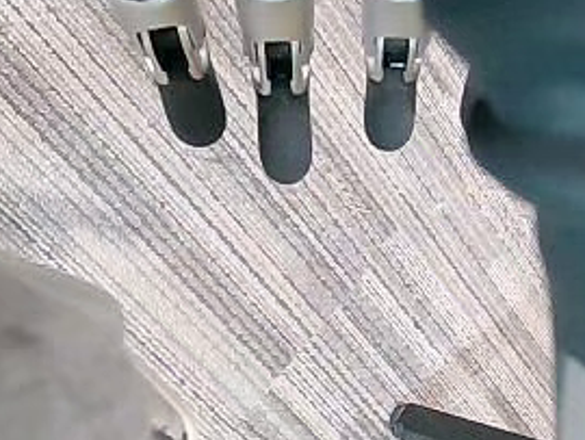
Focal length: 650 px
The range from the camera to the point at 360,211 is 18.9 inches.
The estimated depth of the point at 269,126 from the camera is 6.6 inches.
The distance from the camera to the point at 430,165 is 20.1 inches.
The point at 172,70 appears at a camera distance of 6.4 inches.
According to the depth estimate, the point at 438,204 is 20.2 inches from the camera.
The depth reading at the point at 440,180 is 20.3 inches.
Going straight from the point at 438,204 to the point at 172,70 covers 15.0 inches.
